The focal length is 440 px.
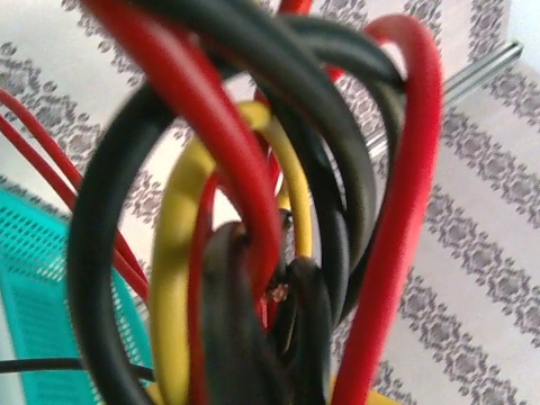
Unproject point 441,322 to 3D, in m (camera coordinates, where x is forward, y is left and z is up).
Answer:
(0.737, -0.285, -0.199)

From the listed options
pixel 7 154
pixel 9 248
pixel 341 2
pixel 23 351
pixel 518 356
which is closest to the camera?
pixel 23 351

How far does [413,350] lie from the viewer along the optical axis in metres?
0.730

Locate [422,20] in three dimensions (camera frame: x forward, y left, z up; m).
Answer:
(0.741, -0.249, 0.297)

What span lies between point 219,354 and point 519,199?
846 mm

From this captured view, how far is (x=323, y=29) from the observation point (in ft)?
0.211

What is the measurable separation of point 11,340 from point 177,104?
404mm

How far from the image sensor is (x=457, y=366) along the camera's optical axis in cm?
70.2

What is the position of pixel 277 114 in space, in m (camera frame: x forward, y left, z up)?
(0.078, -0.001, 0.015)

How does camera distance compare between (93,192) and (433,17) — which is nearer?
(93,192)

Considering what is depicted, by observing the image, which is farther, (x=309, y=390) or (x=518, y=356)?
(x=518, y=356)

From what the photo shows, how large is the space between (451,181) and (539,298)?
0.246 meters

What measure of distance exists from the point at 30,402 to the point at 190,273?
14.54 inches

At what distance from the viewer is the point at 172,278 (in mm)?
65

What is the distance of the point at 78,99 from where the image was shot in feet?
1.723

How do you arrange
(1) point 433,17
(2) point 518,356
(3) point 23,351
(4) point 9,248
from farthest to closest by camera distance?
1. (1) point 433,17
2. (2) point 518,356
3. (4) point 9,248
4. (3) point 23,351

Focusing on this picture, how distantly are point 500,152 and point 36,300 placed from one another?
0.821 metres

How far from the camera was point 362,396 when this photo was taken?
2.36 inches

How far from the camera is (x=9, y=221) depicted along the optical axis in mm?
539

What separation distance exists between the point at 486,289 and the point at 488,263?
4.5cm

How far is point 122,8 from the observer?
4.6 centimetres

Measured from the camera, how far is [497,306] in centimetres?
72.1

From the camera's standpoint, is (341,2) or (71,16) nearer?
(71,16)
